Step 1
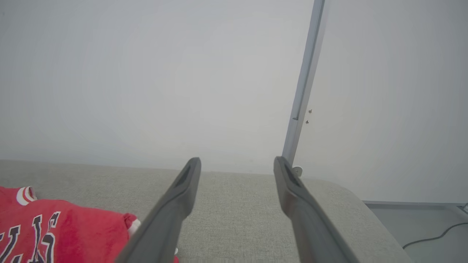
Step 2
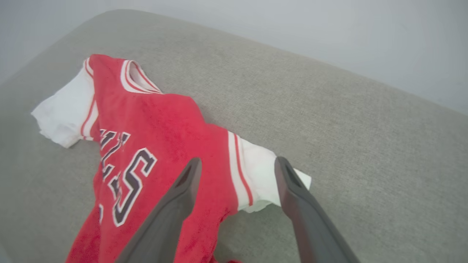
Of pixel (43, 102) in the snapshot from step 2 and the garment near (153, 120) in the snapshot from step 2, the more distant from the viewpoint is pixel (43, 102) in the snapshot from step 2.
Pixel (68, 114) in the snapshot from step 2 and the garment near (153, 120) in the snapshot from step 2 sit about 181 mm from each other.
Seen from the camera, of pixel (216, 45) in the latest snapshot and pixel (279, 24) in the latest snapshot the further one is pixel (279, 24) in the latest snapshot.
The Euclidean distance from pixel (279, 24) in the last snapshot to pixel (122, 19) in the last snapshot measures 405 mm.
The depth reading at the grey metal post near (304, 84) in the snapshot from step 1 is 543 mm.
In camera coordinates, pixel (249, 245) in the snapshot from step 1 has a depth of 272 mm.
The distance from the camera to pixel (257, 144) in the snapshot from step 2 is 229 mm.
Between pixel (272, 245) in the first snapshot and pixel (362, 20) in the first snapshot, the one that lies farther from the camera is pixel (362, 20) in the first snapshot.
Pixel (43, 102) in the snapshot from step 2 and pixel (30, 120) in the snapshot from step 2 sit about 45 mm from each other.
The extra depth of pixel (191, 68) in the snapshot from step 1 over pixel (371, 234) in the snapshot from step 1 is 181 mm.
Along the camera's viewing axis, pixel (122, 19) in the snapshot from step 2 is 461 mm out.
